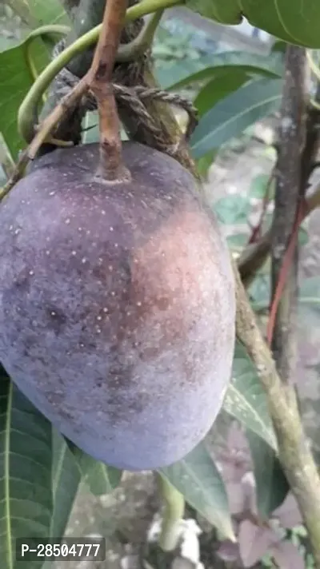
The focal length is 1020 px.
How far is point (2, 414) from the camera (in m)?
0.442
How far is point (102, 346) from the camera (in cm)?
33.6
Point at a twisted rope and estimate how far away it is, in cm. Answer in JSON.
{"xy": [133, 97], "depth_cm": 34.6}
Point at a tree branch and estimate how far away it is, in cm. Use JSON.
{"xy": [287, 211], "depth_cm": 50.7}
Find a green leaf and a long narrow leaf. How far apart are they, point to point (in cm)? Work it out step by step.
Green leaf: pixel (218, 64), depth ≈ 58.0 cm
Long narrow leaf: pixel (202, 487), depth ≈ 49.2 cm
Gap in the image plane ≈ 22.5 cm
Depth gap = 58.0 − 49.2 = 8.8 cm
Straight-line distance = √(gap in the image plane² + depth gap²) = √(22.5² + 8.8²) = 24.2 cm
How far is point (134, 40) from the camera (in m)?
0.348
